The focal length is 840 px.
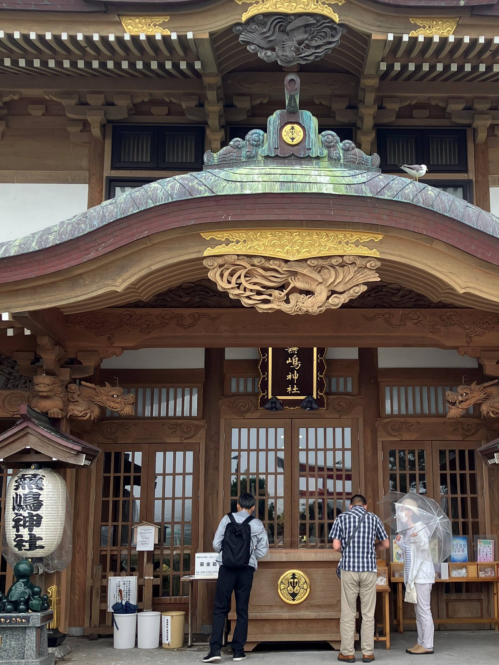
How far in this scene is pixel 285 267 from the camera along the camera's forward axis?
846 cm

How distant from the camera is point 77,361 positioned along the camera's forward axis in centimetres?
991

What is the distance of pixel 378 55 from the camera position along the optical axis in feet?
33.4

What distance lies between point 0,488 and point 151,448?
2093mm

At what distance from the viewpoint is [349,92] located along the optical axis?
1100 cm

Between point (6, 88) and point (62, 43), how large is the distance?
1.19 meters

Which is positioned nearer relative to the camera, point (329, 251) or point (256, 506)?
point (329, 251)

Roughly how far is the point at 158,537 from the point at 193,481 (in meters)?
0.81

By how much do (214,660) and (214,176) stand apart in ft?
16.1

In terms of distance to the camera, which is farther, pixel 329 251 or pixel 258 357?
pixel 258 357

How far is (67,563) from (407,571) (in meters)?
3.74

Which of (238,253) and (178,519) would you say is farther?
(178,519)

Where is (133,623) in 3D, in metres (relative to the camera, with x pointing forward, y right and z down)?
(9.80, -1.31, 3.33)

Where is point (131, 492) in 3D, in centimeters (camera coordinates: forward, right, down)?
(1099, -150, 205)

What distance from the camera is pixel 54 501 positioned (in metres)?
8.90

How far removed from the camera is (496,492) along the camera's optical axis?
10.5 metres

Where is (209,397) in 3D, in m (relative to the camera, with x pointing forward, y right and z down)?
(11.06, -0.52, 0.85)

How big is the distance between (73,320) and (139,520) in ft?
9.30

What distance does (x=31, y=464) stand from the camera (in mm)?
9245

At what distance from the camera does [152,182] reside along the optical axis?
30.1 ft

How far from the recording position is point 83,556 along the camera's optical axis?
10.6m
